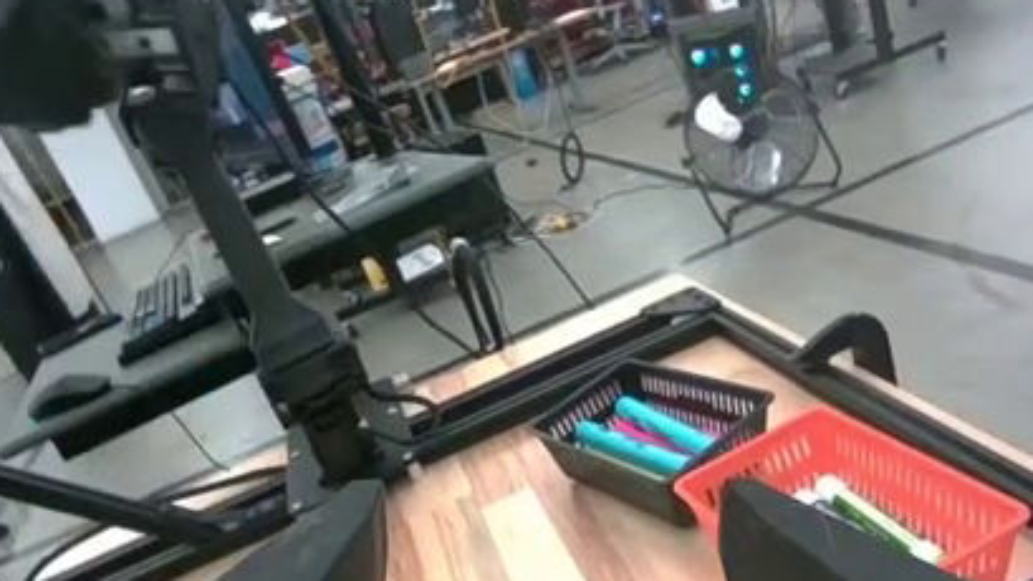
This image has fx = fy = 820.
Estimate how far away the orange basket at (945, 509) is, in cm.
43.0
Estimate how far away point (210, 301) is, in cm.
119.6
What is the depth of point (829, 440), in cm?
51.0
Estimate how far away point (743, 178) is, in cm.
344.7
